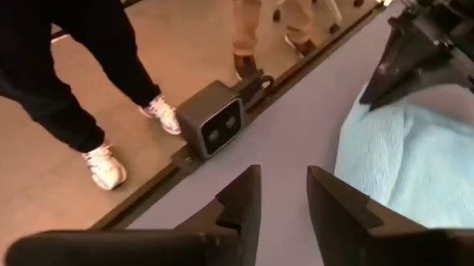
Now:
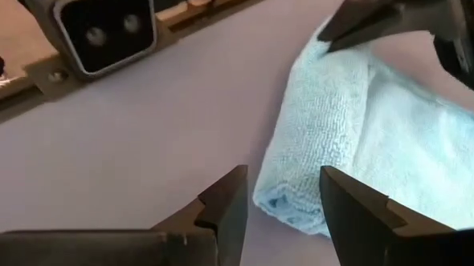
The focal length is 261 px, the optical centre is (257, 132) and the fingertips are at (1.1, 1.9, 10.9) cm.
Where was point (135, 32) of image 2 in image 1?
[232, 125]
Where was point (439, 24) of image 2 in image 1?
[451, 79]
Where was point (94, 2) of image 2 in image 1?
[214, 118]
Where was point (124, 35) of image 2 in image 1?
[227, 129]
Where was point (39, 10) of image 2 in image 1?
[189, 130]
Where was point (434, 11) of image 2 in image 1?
[444, 71]
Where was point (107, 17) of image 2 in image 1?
[219, 123]
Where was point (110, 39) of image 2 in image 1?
[220, 133]
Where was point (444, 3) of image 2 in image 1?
[450, 65]
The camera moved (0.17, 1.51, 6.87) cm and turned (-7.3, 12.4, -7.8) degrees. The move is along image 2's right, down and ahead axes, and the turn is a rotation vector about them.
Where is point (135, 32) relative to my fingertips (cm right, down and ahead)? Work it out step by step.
Same point in image 1: (232, 125)
Lens distortion: small
Without the rotation = (232, 125) rotated by (7.3, -12.4, 7.8) degrees = (176, 83)
Disparity in y = 83 - 32 = 51 px
Pixels from centre = 83 - 132 = -49 px
Depth = (focal length * move down - pixels from centre * move ahead) / disparity = (261 * 1.51 - (-49) * 6.87) / 51 = (394.11 - (-336.63)) / 51 = 730.74 / 51 = 14.3 cm
Right of the camera ~ -6.8 cm
Down from the camera ~ -5.6 cm
From the fingertips = (right, down, depth) - fingertips = (-6.8, -5.6, 14.3) - (1.1, 1.9, 10.9) = (-7.9, -7.5, 3.4) cm
Between the fingers? no
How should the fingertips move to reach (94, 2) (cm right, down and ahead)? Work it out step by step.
Same point in image 1: (214, 118)
Lens distortion: small
Without the rotation = (214, 118) rotated by (7.3, -12.4, 7.8) degrees = (157, 72)
Disparity in y = 72 - 2 = 70 px
Pixels from centre = 72 - 132 = -60 px
Depth = (focal length * move down - pixels from centre * move ahead) / disparity = (261 * 1.51 - (-60) * 6.87) / 70 = (394.11 - (-412.2)) / 70 = 806.31 / 70 = 11.5 cm
Right of the camera = (x - centre x) * depth / focal length = (94 - 257) * 11.5 / 261 = -7.2 cm
Down from the camera = (y - centre y) * depth / focal length = (2 - 132) * 11.5 / 261 = -5.7 cm
From the fingertips = (right, down, depth) - fingertips = (-7.2, -5.7, 11.5) - (1.1, 1.9, 10.9) = (-8.3, -7.6, 0.6) cm
Between the fingers? no
